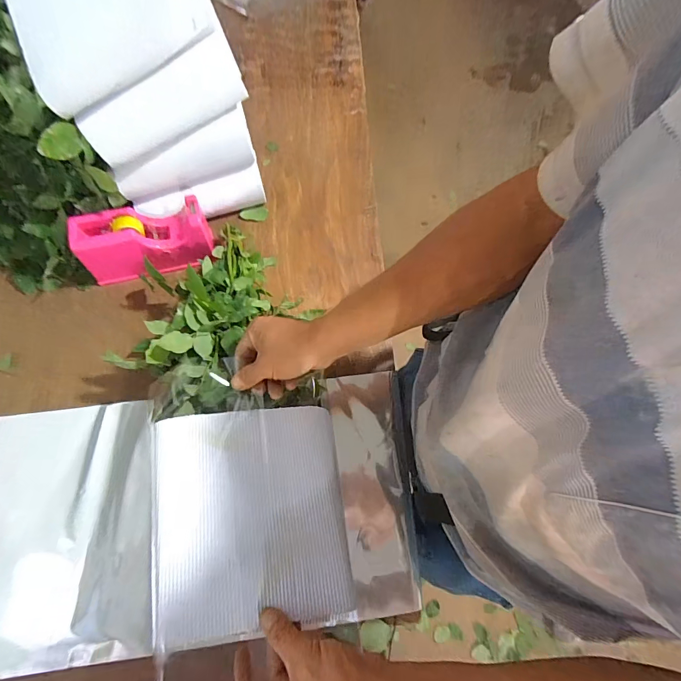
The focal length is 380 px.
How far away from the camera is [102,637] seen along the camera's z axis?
418 millimetres

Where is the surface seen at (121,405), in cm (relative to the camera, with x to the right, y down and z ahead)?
(-32.3, 9.7, 53.1)

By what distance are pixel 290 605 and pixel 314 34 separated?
1.07 metres

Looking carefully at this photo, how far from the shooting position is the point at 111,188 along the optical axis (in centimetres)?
51.8

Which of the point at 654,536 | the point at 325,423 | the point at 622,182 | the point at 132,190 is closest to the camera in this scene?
the point at 654,536

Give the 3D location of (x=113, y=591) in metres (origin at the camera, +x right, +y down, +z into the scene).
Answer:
(-0.290, 0.321, 0.443)

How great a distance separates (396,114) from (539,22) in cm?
90.8

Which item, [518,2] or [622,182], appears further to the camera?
[518,2]

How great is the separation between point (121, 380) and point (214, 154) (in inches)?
14.28

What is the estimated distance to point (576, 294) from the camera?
240 mm

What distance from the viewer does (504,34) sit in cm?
201.7

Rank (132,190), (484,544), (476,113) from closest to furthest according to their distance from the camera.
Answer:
(484,544) < (132,190) < (476,113)

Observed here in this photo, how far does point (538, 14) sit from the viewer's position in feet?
6.67

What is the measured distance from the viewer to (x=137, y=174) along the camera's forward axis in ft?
1.79

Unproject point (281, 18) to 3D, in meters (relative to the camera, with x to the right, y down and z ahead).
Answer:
(-0.137, -0.709, 0.897)

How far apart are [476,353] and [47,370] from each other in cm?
59.9

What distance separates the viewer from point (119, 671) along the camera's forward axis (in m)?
0.41

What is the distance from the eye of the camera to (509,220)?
35.4cm

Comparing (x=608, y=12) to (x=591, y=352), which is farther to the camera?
(x=608, y=12)

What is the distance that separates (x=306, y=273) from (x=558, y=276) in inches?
17.59

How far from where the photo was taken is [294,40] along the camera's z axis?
88.1 cm

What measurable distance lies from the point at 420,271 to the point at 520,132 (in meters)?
1.86
